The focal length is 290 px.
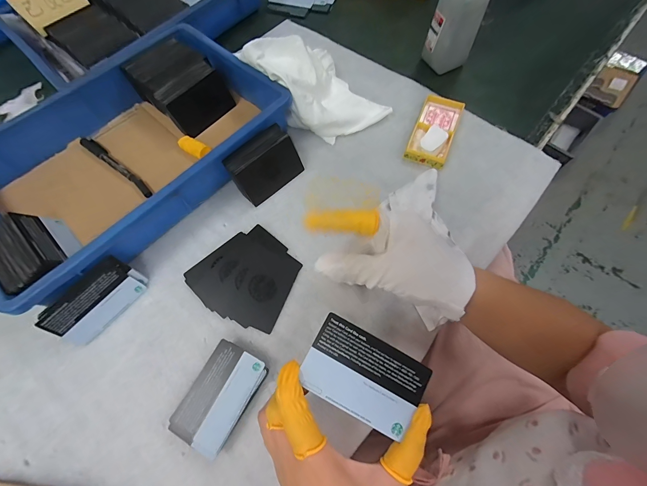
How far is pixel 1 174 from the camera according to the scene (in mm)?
368

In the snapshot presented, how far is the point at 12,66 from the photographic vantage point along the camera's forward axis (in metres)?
0.507

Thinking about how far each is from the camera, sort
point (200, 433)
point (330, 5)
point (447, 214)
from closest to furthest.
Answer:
point (200, 433) → point (447, 214) → point (330, 5)

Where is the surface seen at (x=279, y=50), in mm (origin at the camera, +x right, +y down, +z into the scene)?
(-56, -248, 374)

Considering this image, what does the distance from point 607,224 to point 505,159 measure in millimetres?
1129

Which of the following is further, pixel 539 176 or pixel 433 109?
pixel 433 109

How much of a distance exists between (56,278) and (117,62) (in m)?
0.316

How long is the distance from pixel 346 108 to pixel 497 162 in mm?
217

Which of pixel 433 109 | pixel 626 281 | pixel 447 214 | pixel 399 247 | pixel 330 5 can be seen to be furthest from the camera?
pixel 626 281

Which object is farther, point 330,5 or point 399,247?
point 330,5

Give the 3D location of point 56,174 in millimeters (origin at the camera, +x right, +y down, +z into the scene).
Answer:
(-356, -91, 387)

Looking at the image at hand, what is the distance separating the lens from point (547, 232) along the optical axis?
3.714 ft

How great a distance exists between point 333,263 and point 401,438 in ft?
0.417

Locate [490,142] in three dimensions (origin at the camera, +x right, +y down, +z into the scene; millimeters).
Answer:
(226, -136, 393)

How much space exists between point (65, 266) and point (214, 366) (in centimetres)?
16.8

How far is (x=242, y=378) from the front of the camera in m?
0.282

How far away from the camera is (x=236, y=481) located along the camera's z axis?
0.878 ft

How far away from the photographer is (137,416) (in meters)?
0.291

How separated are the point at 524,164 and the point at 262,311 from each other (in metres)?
0.384

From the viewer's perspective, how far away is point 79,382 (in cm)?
30.3

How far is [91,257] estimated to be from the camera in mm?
288

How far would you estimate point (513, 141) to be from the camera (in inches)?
15.43

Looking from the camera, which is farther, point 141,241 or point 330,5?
point 330,5
